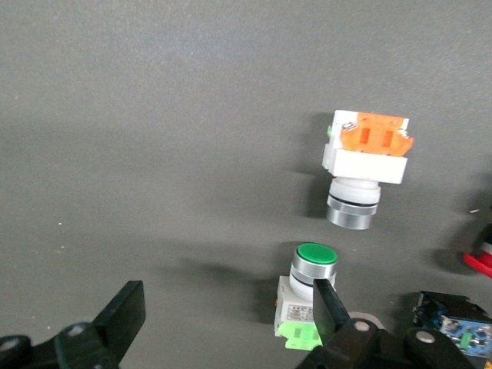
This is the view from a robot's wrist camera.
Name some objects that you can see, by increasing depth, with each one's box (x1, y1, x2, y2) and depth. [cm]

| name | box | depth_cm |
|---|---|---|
| blue circuit board | [440, 316, 492, 358] | 18.1 |
| green push button switch | [297, 243, 337, 264] | 18.2 |

